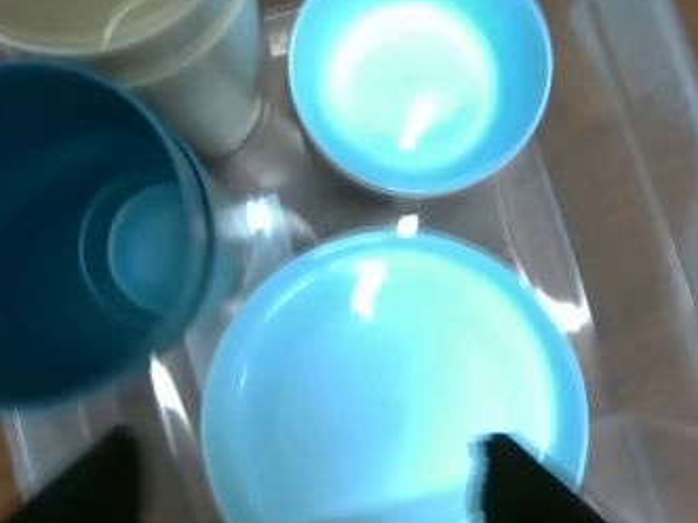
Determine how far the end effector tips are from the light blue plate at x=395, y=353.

26.2 centimeters

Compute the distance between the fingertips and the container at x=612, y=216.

32.7 centimeters

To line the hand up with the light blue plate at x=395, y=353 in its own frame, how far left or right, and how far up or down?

4.0 centimeters right; 14.6 centimeters down

